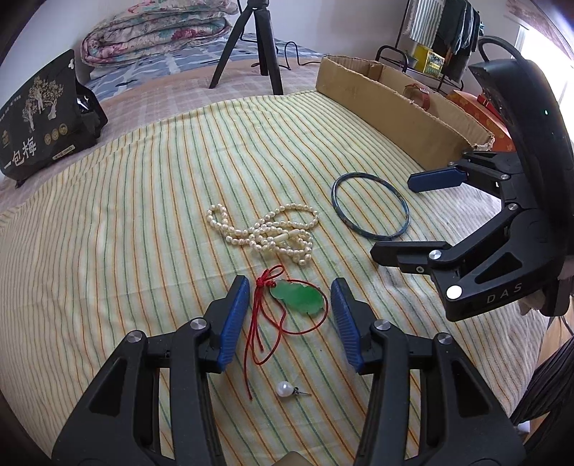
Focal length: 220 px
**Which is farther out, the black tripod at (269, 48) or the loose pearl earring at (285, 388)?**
the black tripod

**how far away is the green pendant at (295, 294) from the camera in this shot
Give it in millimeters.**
121 millimeters

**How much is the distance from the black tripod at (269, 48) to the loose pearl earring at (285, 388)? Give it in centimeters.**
37.2 centimeters

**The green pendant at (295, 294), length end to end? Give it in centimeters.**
3.3 centimeters

